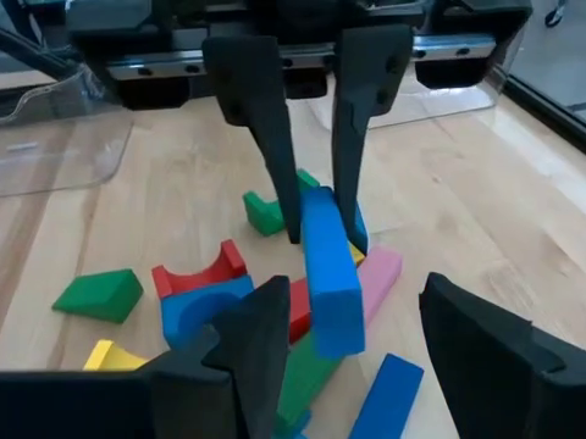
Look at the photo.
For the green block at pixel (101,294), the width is 3 cm.
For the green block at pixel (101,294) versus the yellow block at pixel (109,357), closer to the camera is the yellow block.
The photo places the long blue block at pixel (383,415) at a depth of 22 cm.
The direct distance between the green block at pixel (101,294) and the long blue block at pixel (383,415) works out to 20 cm.
